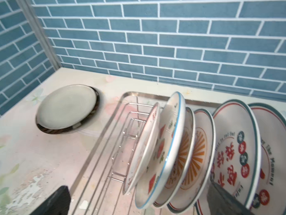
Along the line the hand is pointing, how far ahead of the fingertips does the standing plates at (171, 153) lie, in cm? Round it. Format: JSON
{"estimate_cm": 7}
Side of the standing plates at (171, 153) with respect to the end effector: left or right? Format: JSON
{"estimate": "right"}
